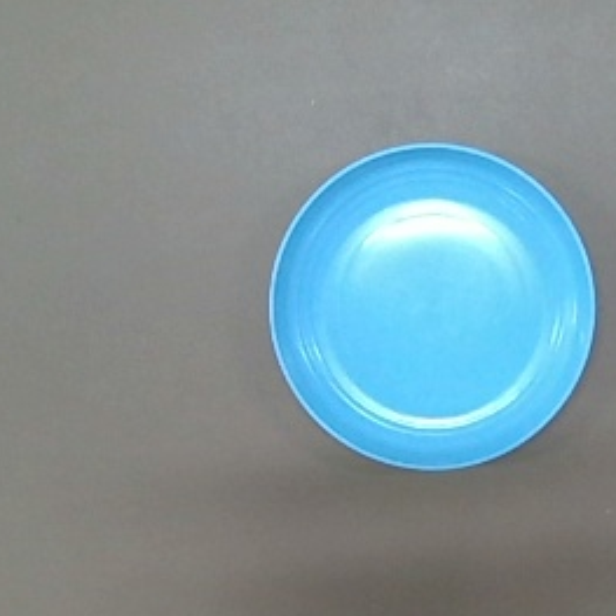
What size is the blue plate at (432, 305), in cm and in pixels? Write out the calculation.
Actual size: about 19.8 cm
Opposite edges: (359, 453), (505, 162)
Size in pixels = sqrt((505 - 359)^2 + (453 - 162)^2) = 326 px
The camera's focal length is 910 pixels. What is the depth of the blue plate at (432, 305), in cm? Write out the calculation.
Distance = focal length * actual size / size in pixels = 910 * 19.8 / 326 = 55.3 cm
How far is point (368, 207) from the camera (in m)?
0.556
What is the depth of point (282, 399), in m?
0.588
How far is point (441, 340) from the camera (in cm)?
57.3
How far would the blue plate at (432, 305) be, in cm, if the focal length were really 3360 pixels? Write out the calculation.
Distance = focal length * actual size / size in pixels = 3360 * 19.8 / 326 = 204.1 cm
